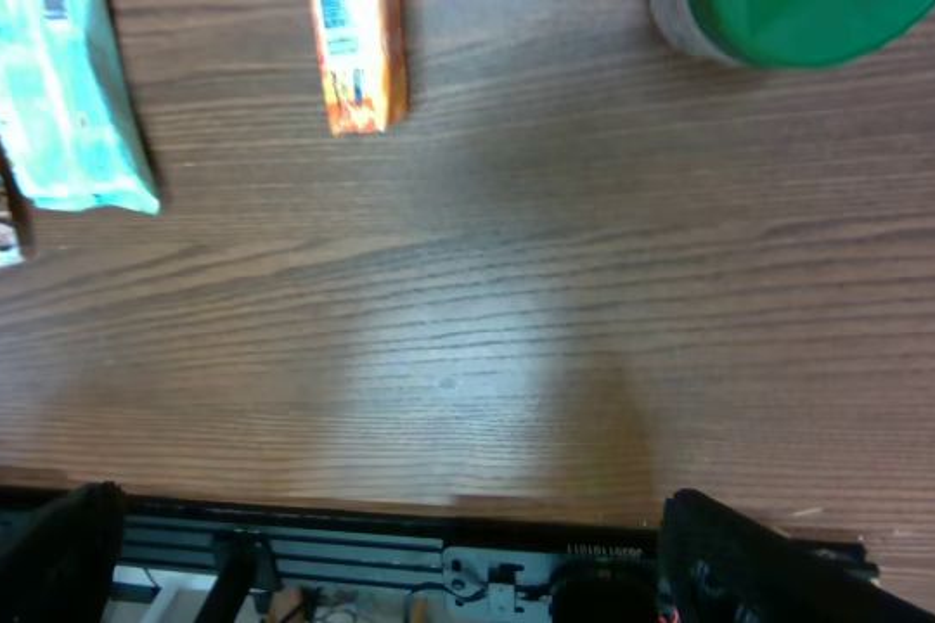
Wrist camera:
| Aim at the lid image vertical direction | up |
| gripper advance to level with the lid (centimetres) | 10.7 |
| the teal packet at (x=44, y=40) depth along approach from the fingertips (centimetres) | 22.5 |
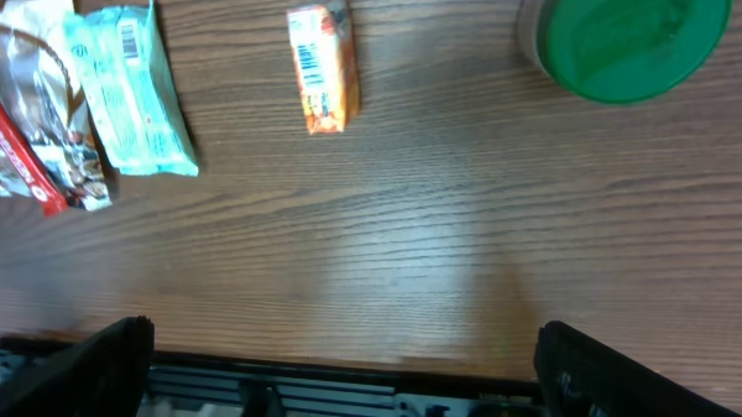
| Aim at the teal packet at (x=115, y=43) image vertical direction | up |
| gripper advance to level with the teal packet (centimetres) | 23.7 |
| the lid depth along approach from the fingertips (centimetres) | 10.0 |
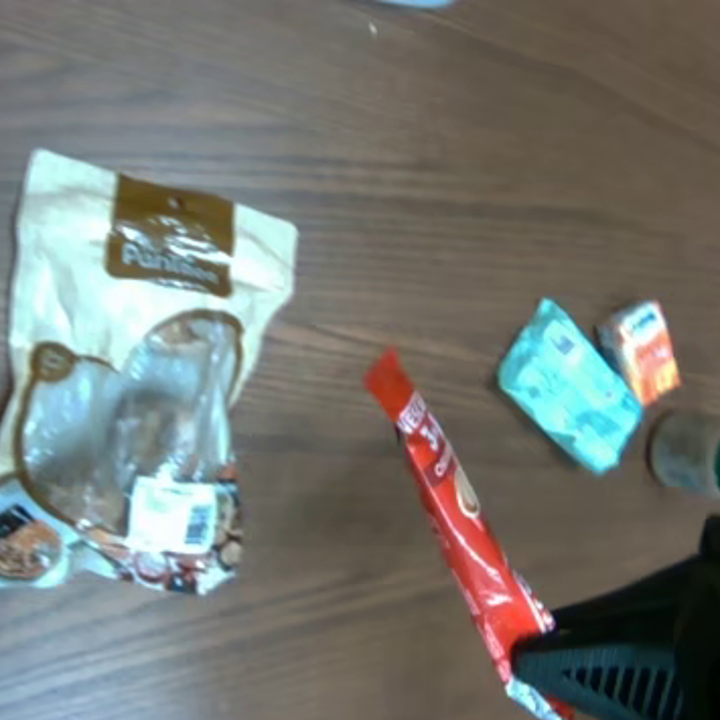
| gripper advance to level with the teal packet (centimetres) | 36.4 |
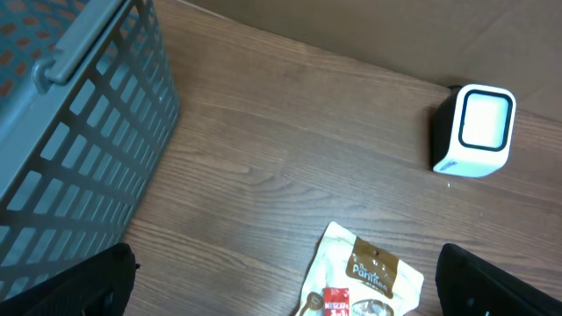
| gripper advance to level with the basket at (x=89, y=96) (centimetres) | 13.9 |
